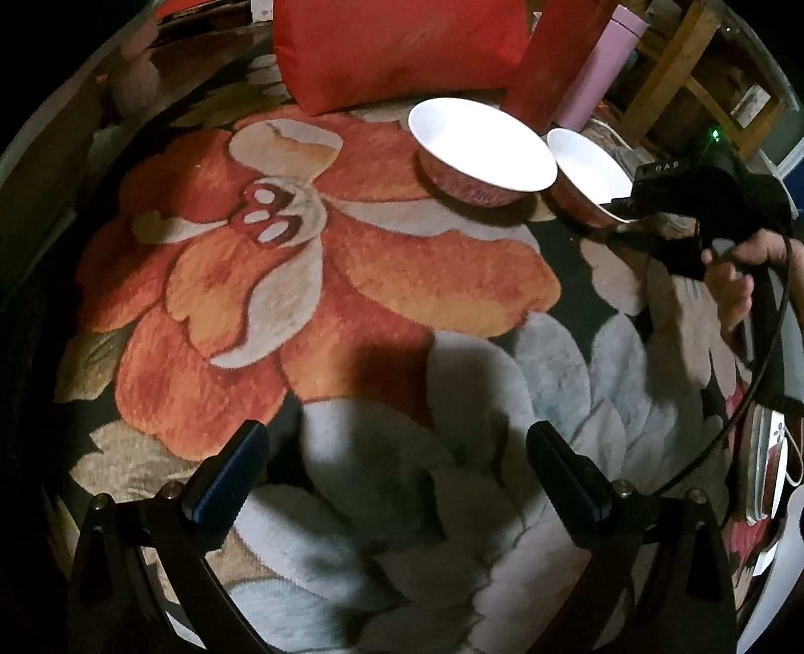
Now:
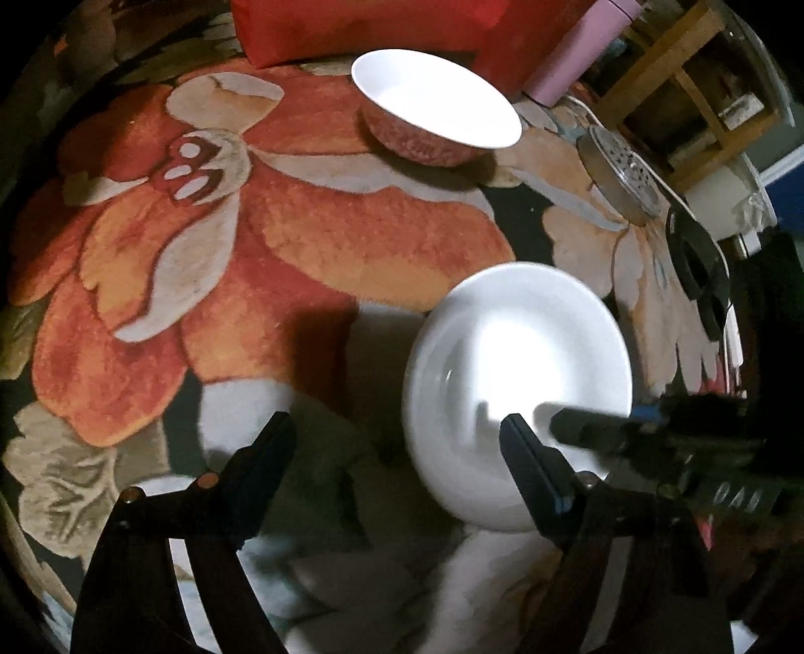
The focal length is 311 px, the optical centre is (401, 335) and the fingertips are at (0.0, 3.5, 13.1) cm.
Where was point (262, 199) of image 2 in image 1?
[342, 243]
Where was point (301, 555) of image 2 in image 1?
[384, 551]
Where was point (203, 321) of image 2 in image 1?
[299, 350]
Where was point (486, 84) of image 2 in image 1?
[523, 127]
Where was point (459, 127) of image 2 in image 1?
[509, 172]
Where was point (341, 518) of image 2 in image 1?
[422, 517]
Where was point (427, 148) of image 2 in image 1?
[487, 195]
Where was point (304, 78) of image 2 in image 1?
[356, 125]
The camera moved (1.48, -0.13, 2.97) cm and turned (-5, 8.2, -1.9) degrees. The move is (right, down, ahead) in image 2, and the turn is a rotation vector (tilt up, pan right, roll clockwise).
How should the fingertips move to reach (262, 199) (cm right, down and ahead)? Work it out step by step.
Same point in image 1: (342, 243)
Lens distortion: too large to triangulate
Depth ≈ 14.8 cm
Right of the camera ≈ -7.7 cm
Down from the camera ≈ -7.5 cm
Offset = (right, down, depth) − fingertips = (-7.7, -7.5, 14.8) − (0.0, 3.5, 13.1) = (-7.7, -11.0, 1.7) cm
Would the fingertips close on that exact spot? no
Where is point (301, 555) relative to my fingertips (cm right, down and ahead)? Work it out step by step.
Same point in image 1: (384, 551)
Lens distortion: too large to triangulate
Depth ≈ 11.3 cm
Right of the camera ≈ -4.6 cm
Down from the camera ≈ 10.2 cm
Offset = (right, down, depth) − fingertips = (-4.6, 10.2, 11.3) − (0.0, 3.5, 13.1) = (-4.6, 6.7, -1.8) cm
Would the fingertips close on that exact spot? no
